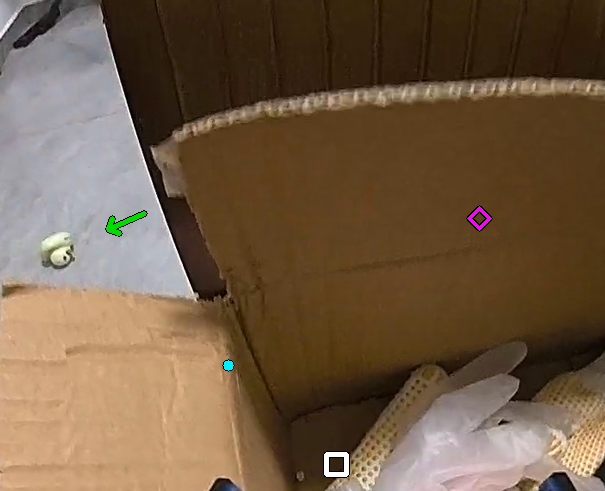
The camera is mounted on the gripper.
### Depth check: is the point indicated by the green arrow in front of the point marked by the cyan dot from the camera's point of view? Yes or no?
no

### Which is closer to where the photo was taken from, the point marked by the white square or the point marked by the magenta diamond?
the point marked by the magenta diamond

